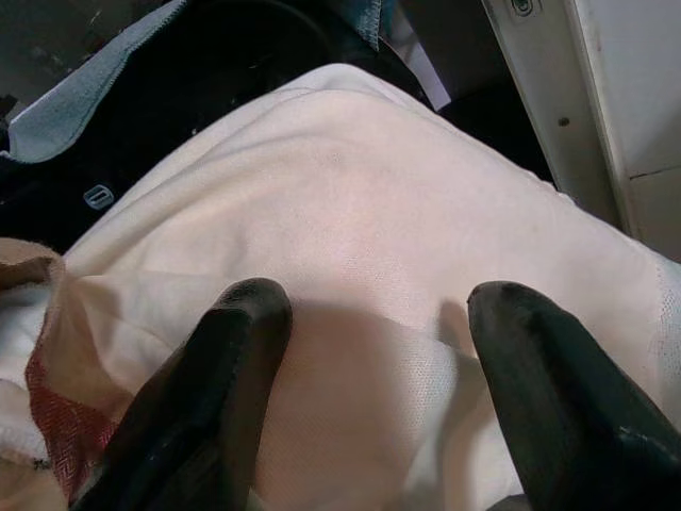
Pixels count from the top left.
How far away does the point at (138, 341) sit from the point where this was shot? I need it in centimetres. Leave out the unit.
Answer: 11.4
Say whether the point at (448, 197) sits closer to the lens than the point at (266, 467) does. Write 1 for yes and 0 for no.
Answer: 0
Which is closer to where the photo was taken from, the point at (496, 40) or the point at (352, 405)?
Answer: point at (352, 405)
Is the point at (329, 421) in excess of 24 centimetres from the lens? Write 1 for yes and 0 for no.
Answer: 0
